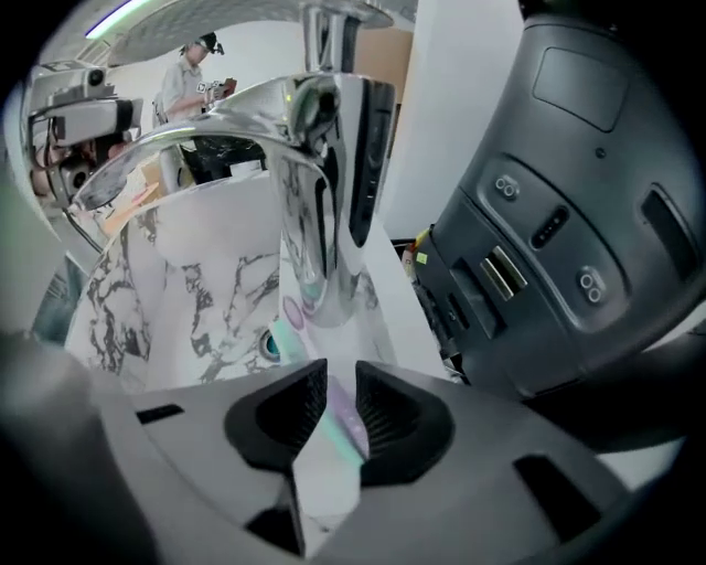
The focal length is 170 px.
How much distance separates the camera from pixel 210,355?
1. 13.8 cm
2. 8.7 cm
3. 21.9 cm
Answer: 3
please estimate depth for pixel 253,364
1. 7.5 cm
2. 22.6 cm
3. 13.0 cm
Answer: 2
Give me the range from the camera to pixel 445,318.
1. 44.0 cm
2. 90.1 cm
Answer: 1
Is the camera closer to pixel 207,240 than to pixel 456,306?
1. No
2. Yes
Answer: 2
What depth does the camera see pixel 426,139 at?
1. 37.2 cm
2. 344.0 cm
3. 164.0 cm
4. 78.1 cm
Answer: 1
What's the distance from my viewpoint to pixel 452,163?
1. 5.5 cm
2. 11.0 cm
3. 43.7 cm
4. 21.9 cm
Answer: 3
